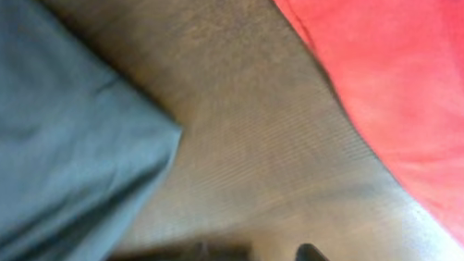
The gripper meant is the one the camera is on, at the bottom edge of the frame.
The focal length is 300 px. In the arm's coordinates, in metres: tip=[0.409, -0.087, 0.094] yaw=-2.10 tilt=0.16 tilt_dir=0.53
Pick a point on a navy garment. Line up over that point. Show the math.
Navy garment: at (67, 141)
Where the gripper would land: (274, 150)
Offset right in the picture ≈ -0.145 m
Offset up in the picture ≈ -0.002 m
Picture right, in the arm's axes = (cos(yaw), sin(yaw)) = (cos(-2.10), sin(-2.10)) = (-0.505, -0.863)
Picture up, in the arm's axes = (-sin(yaw), cos(yaw)) = (0.863, -0.505)
Move = offset right × picture right + offset up × picture up = -0.145 × (-0.505, -0.863) + (-0.002) × (0.863, -0.505) = (0.071, 0.126) m
New position = tip + move = (0.409, -0.087) + (0.071, 0.126) = (0.480, 0.039) m
Distance to move = √(0.071² + 0.126²) = 0.145 m
Lined up before the move (within 0.02 m)? 0.145 ≥ 0.02, so no
